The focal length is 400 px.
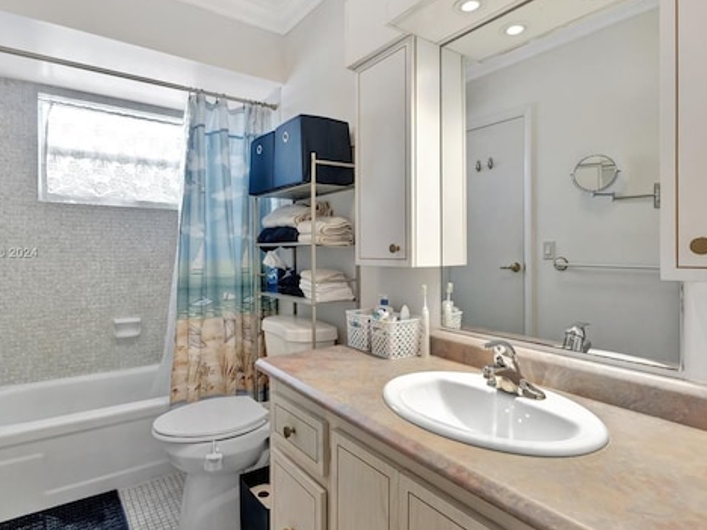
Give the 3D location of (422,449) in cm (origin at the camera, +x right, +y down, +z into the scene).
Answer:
(13, 36, 80)

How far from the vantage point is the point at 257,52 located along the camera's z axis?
227cm

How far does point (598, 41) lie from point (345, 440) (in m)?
1.25

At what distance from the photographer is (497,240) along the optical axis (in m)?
1.35

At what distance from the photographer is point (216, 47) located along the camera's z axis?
2.11m

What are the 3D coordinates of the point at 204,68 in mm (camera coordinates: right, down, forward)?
(-827, -1087, 2127)

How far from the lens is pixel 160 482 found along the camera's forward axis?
216 centimetres

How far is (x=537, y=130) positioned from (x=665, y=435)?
2.72 ft

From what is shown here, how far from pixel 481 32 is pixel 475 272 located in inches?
31.1

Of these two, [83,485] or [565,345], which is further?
[83,485]

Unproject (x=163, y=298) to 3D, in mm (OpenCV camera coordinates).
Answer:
(-1377, 237, 2810)

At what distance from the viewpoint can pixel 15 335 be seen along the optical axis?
230cm

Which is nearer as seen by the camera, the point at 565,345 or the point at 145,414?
the point at 565,345

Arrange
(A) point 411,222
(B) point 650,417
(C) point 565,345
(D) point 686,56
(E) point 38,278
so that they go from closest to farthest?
(D) point 686,56, (B) point 650,417, (C) point 565,345, (A) point 411,222, (E) point 38,278

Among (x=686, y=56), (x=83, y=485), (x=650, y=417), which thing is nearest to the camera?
(x=686, y=56)

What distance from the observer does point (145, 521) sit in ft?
6.07

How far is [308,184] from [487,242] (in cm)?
83

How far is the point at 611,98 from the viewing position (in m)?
1.06

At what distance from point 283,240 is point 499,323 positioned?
43.3 inches

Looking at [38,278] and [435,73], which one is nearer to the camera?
[435,73]

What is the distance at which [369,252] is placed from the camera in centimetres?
156

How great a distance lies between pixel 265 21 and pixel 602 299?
2.23 metres

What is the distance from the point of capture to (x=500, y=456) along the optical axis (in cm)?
77
